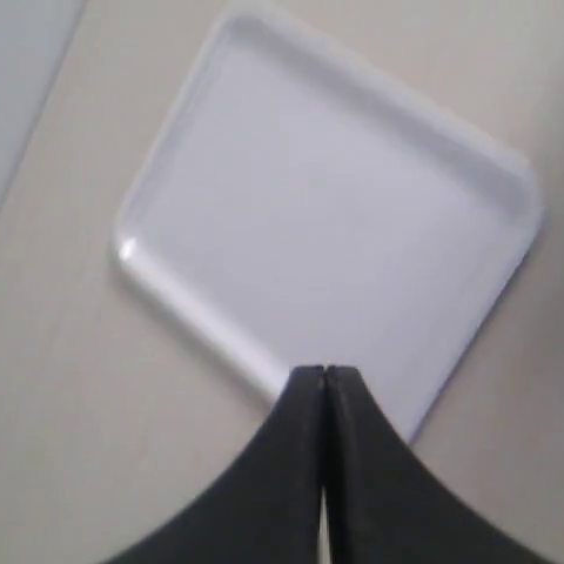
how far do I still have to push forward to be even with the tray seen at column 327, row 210 27.5 cm.
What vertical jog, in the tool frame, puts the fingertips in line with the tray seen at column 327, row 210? Down by 3.7 cm.
